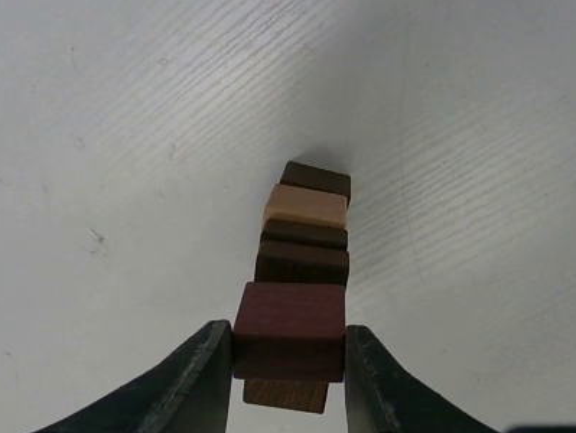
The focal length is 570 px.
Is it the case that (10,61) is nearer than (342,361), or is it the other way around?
(342,361)

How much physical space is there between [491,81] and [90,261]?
0.206m

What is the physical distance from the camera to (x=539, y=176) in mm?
248

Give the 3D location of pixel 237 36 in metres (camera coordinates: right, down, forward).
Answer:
(-0.021, -0.074, 0.241)

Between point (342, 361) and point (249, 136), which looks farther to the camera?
point (249, 136)

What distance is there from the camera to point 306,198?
21.9 centimetres

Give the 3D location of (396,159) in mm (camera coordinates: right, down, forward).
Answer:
(48, -25, 252)

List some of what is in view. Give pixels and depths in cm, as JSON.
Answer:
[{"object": "tower", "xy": [306, 227], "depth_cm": 20.0}, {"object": "reddish block", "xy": [289, 322], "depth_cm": 15.3}]

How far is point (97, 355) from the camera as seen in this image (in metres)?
0.307

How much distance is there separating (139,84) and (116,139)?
0.028 metres

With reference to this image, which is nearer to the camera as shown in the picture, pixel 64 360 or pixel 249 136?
pixel 249 136

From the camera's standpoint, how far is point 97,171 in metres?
0.269

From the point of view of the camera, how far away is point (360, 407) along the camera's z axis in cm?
10.2

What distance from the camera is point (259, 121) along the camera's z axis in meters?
0.253

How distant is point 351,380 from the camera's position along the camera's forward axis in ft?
0.397

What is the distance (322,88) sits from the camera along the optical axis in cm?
24.5

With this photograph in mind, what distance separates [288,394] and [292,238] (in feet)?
0.175
